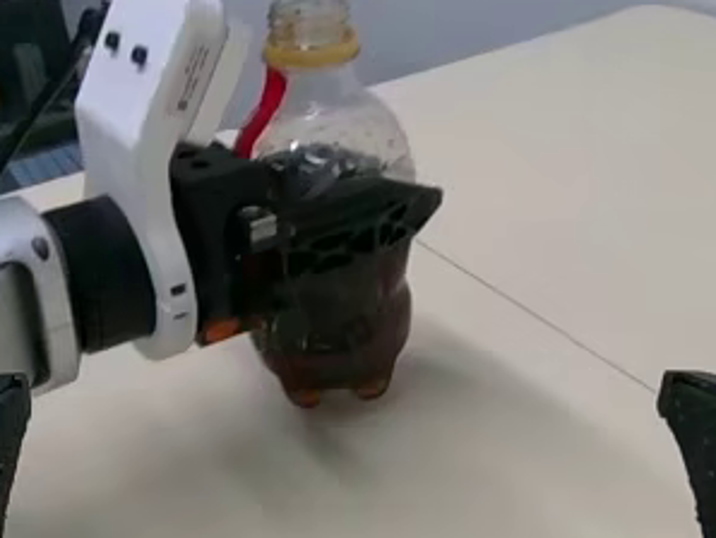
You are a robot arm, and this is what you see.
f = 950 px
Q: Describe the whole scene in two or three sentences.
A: A white robot arm with a black gripper reaches in from the left and is at a clear plastic bottle partly filled with dark liquid. The bottle has no cap and stands on a pale, cream-coloured surface with a thin line running across it. Dark finger tips show at the left and right edges of the photo.
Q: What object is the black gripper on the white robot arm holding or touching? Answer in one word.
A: Bottle
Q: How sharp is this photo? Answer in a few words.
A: Slightly blurry and soft
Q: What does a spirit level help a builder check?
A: Whether a surface is level or plumb
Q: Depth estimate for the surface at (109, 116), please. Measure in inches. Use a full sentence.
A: Measured from the camera, the surface at (109, 116) is 10.7 inches away.
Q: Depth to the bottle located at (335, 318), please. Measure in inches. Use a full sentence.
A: The camera is separated from the bottle located at (335, 318) by 13.6 inches.
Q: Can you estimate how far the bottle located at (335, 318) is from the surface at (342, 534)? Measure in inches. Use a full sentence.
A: The bottle located at (335, 318) lies at a distance from the surface at (342, 534) of about 3.0 inches.
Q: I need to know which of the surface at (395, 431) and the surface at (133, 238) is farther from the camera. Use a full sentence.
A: Of the surface at (395, 431) and the surface at (133, 238), the one sitting further away is the surface at (395, 431).
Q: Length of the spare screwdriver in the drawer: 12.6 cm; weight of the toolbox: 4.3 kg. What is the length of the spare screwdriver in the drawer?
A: The spare screwdriver is 12.6 cm long.
